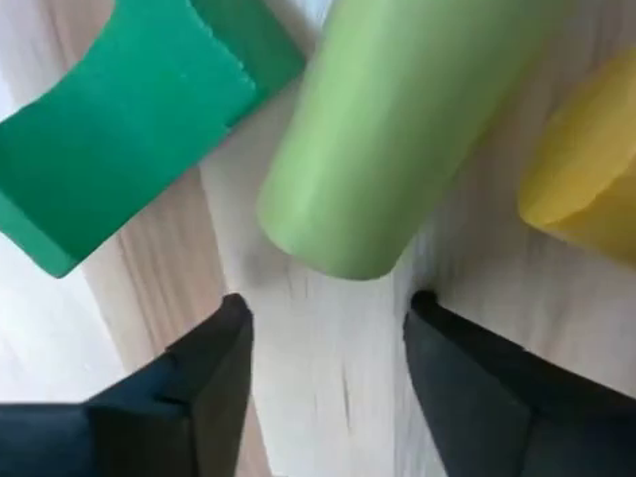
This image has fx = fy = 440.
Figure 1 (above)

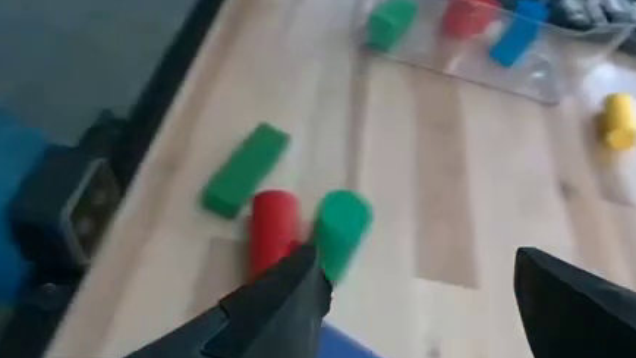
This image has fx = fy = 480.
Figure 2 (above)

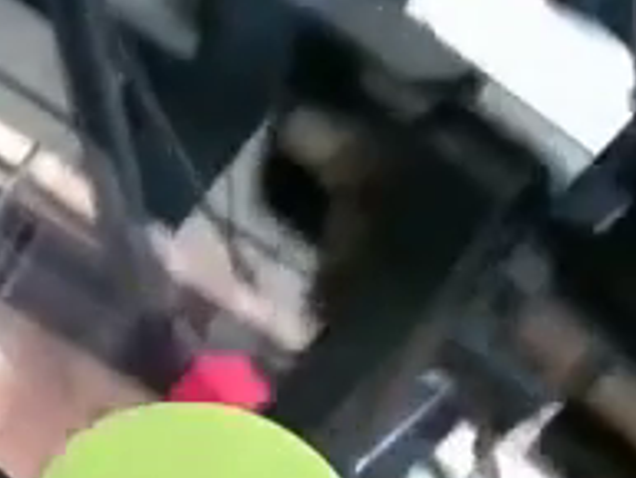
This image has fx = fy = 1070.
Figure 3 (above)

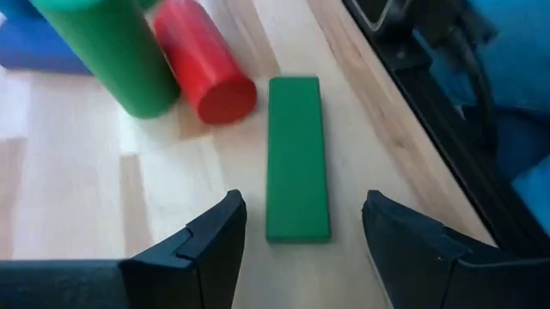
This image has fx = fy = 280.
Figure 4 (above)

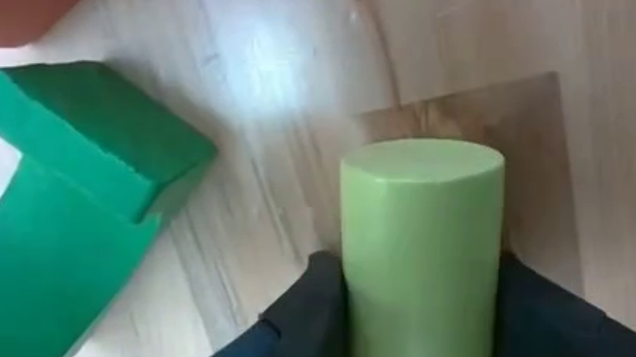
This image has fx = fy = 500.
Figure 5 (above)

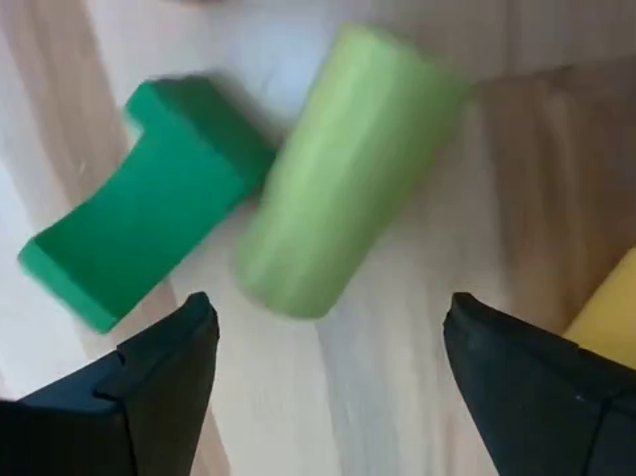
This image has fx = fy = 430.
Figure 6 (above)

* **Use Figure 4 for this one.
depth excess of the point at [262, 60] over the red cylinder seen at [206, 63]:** 4 centimetres
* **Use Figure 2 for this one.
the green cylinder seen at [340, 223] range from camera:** 25 centimetres
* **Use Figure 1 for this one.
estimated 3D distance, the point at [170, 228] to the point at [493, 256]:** 7 centimetres
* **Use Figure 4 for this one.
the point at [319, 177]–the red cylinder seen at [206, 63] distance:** 7 centimetres
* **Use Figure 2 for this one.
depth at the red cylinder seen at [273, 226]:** 28 centimetres
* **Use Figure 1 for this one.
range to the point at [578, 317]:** 10 centimetres
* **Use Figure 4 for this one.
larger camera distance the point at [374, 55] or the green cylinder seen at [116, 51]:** The point at [374, 55]
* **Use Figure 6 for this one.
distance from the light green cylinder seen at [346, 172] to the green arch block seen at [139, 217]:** 5 centimetres
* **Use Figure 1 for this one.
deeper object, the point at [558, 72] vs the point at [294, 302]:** The point at [294, 302]
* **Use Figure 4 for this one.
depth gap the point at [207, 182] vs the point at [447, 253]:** 6 centimetres
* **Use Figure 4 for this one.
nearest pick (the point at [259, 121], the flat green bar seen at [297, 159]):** The flat green bar seen at [297, 159]
